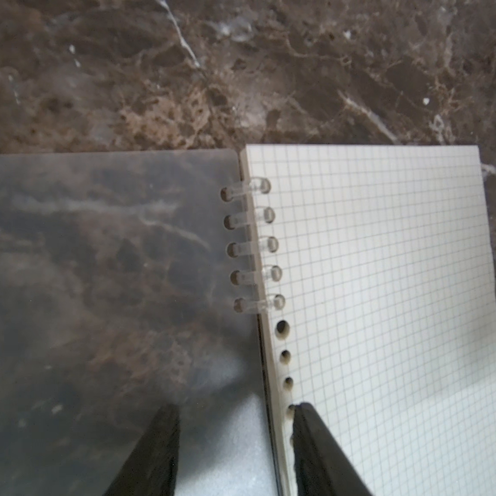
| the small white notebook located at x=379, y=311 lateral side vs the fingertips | right |
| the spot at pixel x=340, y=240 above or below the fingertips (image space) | above |
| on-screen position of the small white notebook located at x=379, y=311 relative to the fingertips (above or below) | above |
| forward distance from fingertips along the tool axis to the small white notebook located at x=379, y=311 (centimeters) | 4.4 |
